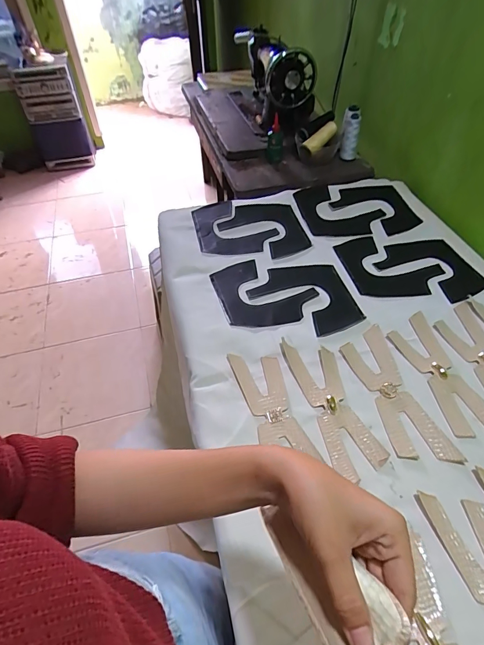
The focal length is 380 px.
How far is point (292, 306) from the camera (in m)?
0.703
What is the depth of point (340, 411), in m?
0.549
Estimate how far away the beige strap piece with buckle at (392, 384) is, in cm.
56.0
